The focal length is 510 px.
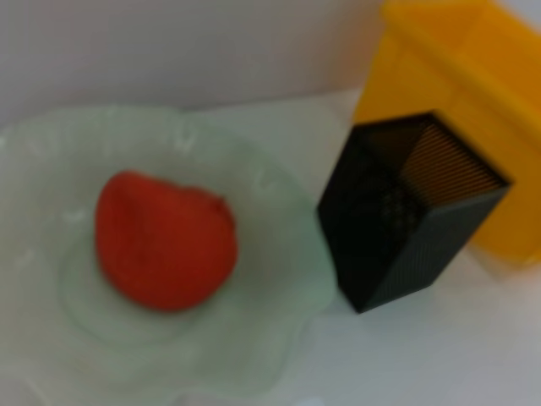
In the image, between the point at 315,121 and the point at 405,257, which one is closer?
the point at 405,257

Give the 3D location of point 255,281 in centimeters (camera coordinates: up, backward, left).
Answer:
(-4.9, -33.3, 0.6)

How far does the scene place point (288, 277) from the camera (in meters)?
0.318

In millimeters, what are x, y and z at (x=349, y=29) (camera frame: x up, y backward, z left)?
(164, -481, -78)

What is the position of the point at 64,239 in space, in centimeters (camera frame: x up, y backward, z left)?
(-2.2, -33.7, 13.0)

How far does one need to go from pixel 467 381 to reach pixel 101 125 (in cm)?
29.8

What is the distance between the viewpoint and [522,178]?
353mm

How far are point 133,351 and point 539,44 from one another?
42.1 centimetres

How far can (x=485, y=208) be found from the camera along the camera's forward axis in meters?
0.318

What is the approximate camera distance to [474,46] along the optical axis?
0.496 meters

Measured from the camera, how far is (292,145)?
1.556ft

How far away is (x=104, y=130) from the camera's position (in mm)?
350

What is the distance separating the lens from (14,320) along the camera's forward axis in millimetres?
289

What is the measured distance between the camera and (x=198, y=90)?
1.448 ft

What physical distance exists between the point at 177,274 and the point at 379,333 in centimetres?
14.6

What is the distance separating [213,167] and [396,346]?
17.7cm

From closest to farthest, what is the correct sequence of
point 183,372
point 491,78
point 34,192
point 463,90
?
point 183,372, point 34,192, point 463,90, point 491,78

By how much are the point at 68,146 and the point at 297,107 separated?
24.6 centimetres

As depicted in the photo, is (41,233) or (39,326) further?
(41,233)

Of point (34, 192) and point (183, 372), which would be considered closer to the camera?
point (183, 372)

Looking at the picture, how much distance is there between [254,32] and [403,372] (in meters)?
0.284

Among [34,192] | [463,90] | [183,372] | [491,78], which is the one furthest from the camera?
[491,78]

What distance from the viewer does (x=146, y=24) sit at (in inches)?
14.62
